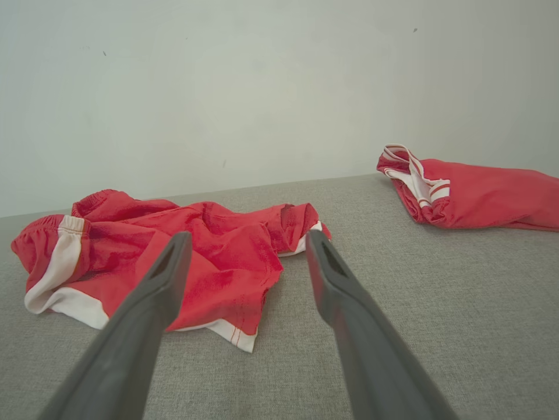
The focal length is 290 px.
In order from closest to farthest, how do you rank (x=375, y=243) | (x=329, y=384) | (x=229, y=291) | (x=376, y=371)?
(x=376, y=371) < (x=329, y=384) < (x=229, y=291) < (x=375, y=243)

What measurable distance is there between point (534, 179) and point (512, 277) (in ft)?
0.53

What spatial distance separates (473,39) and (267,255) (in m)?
0.57

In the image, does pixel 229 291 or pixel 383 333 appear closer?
pixel 383 333

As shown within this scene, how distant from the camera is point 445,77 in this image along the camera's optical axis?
56.3 centimetres

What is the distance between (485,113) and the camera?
0.59 meters

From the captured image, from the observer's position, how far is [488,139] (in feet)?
2.00

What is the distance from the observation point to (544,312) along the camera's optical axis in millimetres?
204

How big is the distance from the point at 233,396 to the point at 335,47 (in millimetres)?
571

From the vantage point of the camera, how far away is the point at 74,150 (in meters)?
0.61

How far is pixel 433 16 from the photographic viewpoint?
0.52 meters

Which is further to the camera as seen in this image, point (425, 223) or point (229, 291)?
point (425, 223)

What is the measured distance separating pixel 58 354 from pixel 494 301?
341mm

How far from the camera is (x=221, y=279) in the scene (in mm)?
227

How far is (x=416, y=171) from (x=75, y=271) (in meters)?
0.39

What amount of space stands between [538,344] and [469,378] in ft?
0.19

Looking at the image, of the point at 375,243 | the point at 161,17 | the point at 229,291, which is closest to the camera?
the point at 229,291

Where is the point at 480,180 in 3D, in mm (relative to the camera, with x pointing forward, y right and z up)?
(329, 222, 32)

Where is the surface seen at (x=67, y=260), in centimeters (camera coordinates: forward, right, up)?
(24.1, -19.4, -4.5)

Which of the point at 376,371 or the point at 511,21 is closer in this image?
the point at 376,371

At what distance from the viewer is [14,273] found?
0.29 metres

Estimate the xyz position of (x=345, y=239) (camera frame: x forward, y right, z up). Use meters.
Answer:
(0.298, 0.068, -0.030)

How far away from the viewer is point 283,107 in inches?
22.92
